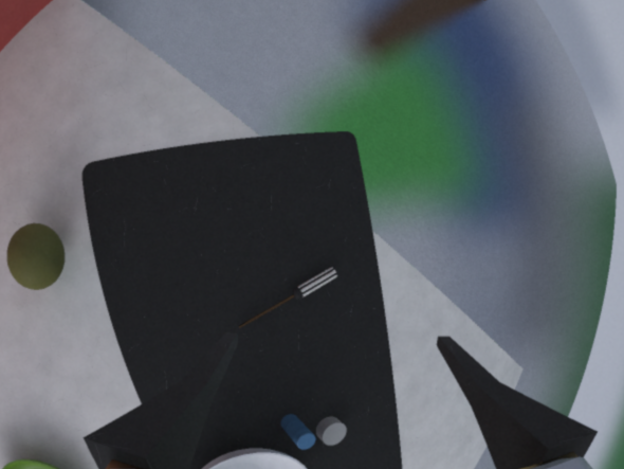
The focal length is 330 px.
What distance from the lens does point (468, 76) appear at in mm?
1640

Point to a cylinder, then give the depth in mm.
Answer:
(297, 431), 382 mm

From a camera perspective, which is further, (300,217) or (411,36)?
(411,36)

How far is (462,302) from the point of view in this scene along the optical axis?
155.6 centimetres

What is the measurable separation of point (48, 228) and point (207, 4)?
1116 millimetres

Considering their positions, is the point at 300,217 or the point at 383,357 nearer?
the point at 300,217

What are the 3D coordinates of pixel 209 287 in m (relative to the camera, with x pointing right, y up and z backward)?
(-0.126, -0.065, -0.384)

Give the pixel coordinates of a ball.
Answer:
(35, 256)

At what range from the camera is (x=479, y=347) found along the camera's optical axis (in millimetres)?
637

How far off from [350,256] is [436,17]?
183.6 cm

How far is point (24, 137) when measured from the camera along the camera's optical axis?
0.274 meters

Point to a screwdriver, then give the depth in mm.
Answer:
(303, 290), 423 mm

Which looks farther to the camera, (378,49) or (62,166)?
(378,49)

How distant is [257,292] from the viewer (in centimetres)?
41.2

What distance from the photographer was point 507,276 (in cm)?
177.5

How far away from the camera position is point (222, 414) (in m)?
0.383

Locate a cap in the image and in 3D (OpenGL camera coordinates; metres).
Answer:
(331, 431), at (0.028, -0.301, -0.434)

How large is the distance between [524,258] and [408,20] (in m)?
1.675

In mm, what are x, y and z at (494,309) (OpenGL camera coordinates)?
(1097, -451, -1709)

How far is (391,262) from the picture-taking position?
0.514 m

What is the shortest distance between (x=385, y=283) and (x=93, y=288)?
41.9 cm
